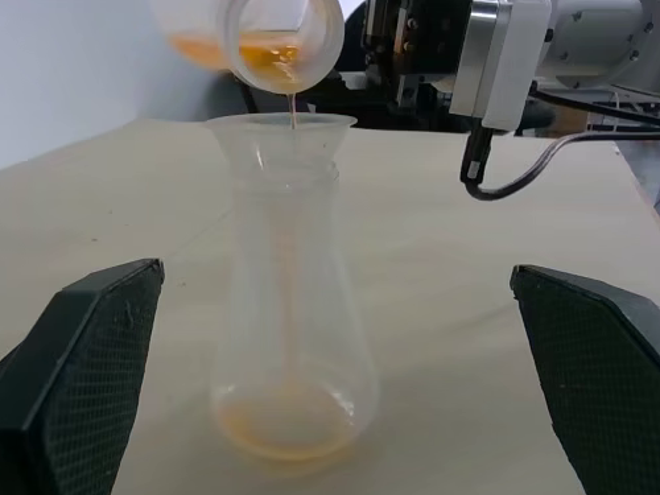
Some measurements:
1. What depth does the camera see point x=111, y=318 at?
About 7.4 centimetres.
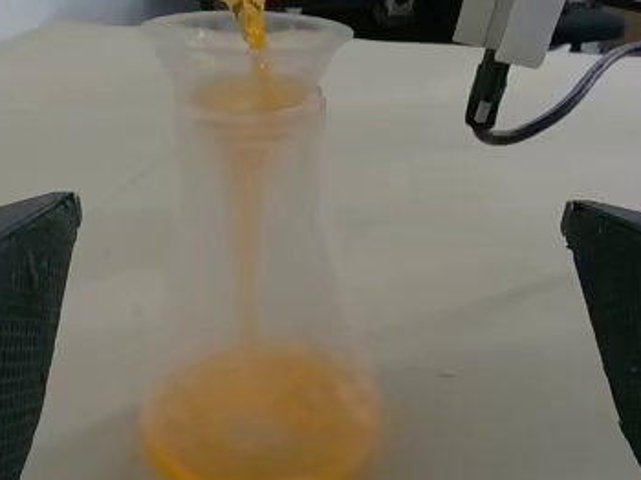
2. What depth does the camera see point x=497, y=52 at?
About 21.9 centimetres.
